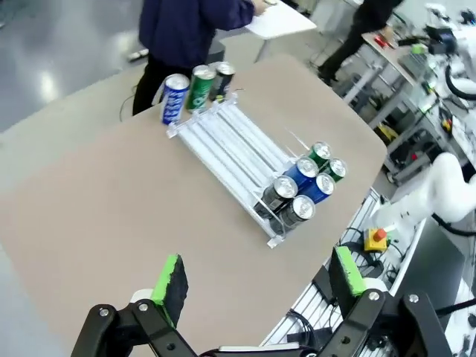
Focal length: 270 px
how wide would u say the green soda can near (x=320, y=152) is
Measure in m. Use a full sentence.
The real width of the green soda can near (x=320, y=152) is roughly 0.050 m.
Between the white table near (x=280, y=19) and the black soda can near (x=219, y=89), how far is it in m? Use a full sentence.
The vector from the black soda can near (x=219, y=89) to the white table near (x=280, y=19) has a length of 0.861 m.
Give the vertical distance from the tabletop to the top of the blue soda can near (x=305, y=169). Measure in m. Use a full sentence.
Measured up from the tabletop, the highest point of the blue soda can near (x=305, y=169) is at 0.143 m.
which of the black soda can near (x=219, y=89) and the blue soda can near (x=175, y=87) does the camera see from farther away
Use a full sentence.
Of the black soda can near (x=219, y=89) and the blue soda can near (x=175, y=87), the more remote from the camera is the black soda can.
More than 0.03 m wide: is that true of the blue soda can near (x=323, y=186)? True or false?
True
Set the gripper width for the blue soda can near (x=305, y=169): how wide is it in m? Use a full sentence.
The width across the blue soda can near (x=305, y=169) works out to 0.060 m.
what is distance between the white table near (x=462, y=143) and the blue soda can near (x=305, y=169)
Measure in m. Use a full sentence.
The real-world distance between the white table near (x=462, y=143) and the blue soda can near (x=305, y=169) is approximately 1.949 m.
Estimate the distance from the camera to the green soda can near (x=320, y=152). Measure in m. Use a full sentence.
The green soda can near (x=320, y=152) appears at a camera distance of 0.598 m.
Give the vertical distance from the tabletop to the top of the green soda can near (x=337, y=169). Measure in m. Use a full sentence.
The top of the green soda can near (x=337, y=169) is 0.144 m above the tabletop.
